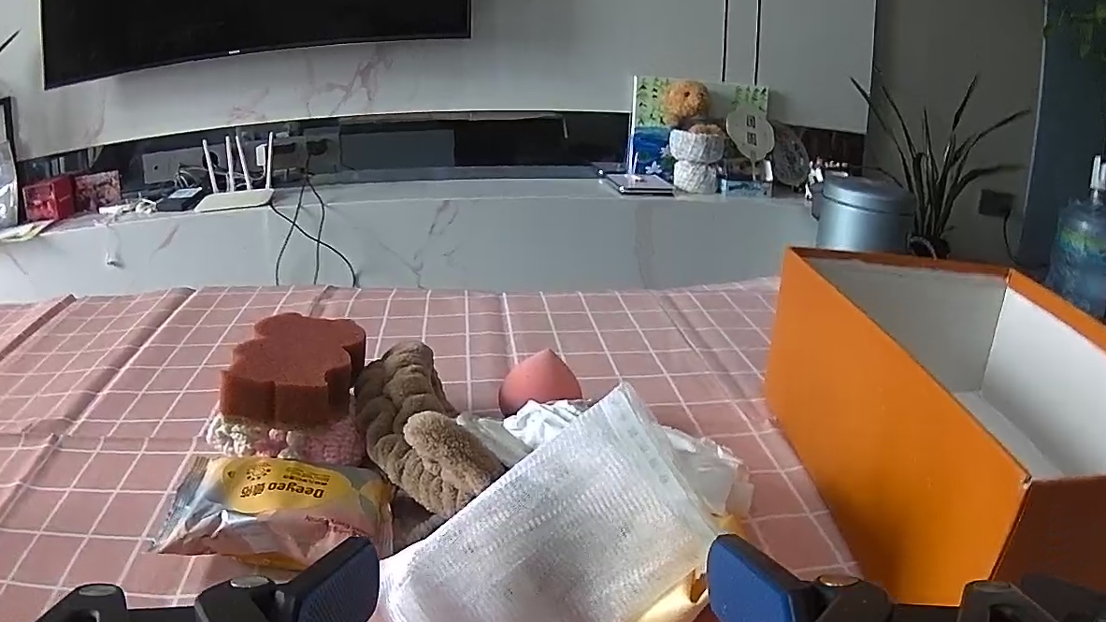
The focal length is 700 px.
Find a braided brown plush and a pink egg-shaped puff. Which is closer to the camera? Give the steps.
Braided brown plush: at (416, 443), depth ≈ 30.9 cm
Pink egg-shaped puff: at (540, 380), depth ≈ 43.4 cm
Depths: 30.9 < 43.4
Closer: braided brown plush
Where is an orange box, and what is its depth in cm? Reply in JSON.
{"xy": [971, 426], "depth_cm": 23.8}
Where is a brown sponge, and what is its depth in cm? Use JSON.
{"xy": [292, 376], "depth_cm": 37.9}
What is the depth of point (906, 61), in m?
1.715
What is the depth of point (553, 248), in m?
1.644
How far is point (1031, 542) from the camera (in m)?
0.213
